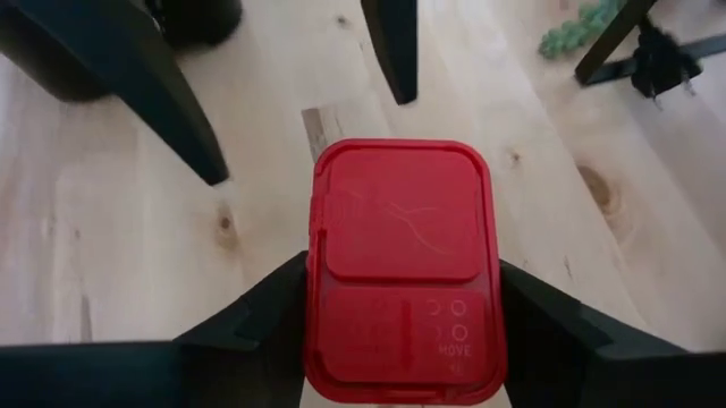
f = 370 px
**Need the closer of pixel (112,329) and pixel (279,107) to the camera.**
Pixel (112,329)

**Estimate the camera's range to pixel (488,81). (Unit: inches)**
About 8.3 inches

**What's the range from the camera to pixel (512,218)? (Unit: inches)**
About 7.1 inches

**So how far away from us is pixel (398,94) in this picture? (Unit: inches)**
About 4.0 inches

